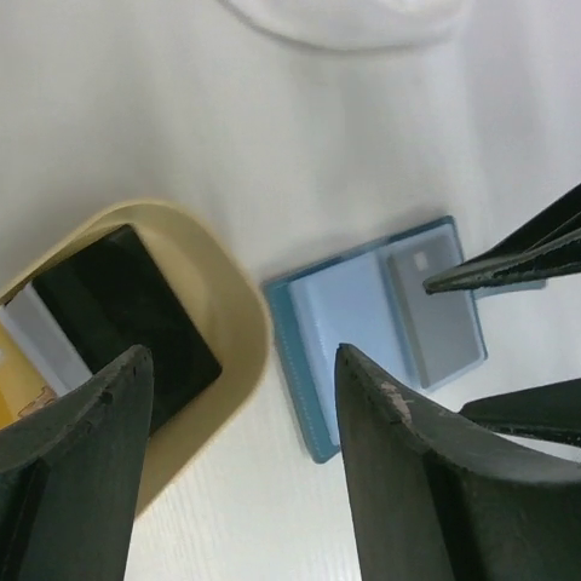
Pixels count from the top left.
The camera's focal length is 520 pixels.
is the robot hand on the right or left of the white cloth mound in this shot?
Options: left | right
left
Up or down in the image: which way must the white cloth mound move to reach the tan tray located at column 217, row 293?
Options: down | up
down
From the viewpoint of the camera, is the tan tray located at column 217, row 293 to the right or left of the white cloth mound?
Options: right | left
left
